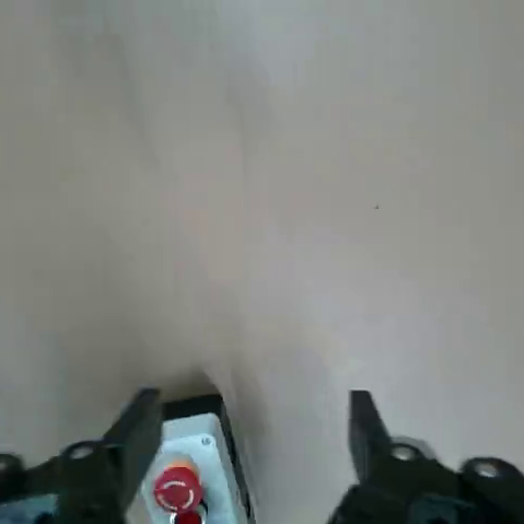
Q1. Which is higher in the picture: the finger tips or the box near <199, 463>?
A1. the finger tips

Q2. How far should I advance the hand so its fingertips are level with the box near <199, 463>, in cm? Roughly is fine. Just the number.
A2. 17

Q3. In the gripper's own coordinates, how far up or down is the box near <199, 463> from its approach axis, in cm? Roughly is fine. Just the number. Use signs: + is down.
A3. 13

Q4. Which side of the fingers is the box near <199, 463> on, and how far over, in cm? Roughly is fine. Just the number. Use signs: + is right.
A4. -6

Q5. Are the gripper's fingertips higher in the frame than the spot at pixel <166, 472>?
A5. yes

